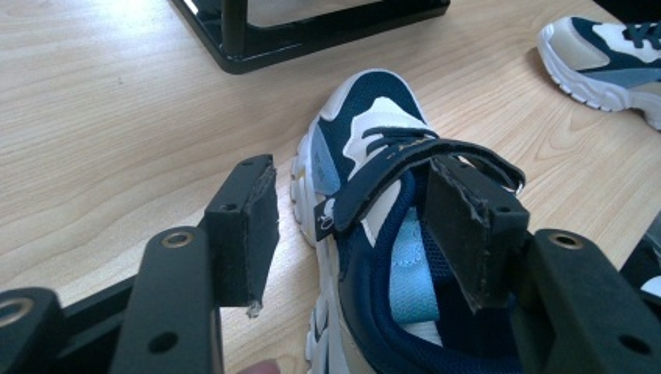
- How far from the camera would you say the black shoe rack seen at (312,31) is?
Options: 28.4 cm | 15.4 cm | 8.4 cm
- 28.4 cm
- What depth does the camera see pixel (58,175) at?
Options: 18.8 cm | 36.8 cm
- 18.8 cm
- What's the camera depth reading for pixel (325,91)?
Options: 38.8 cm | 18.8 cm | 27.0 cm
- 27.0 cm
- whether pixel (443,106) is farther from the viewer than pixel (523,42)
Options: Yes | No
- No
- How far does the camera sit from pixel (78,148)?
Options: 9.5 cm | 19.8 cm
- 19.8 cm
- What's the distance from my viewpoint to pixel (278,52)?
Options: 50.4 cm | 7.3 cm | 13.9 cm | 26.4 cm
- 26.4 cm
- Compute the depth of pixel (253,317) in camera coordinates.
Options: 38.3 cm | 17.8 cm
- 17.8 cm
